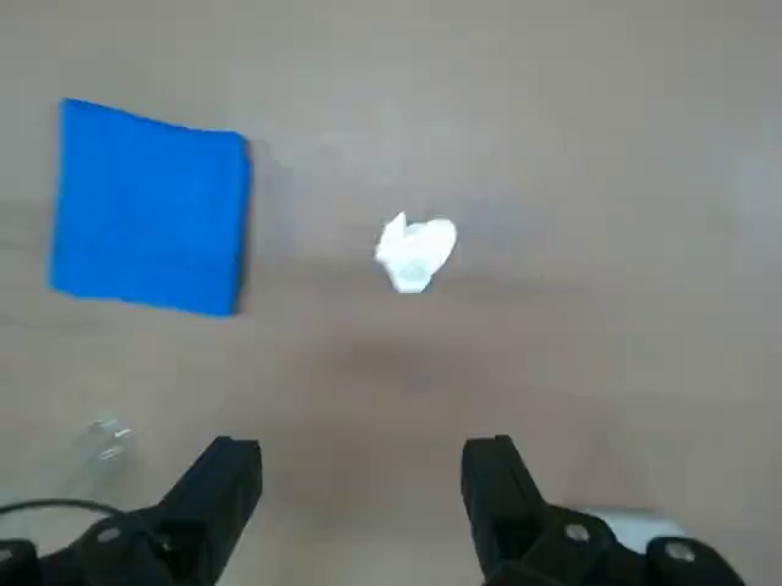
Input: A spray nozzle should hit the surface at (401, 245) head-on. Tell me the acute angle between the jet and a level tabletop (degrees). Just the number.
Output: 89
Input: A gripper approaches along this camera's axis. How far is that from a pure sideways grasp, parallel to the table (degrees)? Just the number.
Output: 80
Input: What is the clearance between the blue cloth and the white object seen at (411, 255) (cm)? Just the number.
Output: 13.5
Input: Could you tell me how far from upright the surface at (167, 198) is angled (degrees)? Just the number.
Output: 87
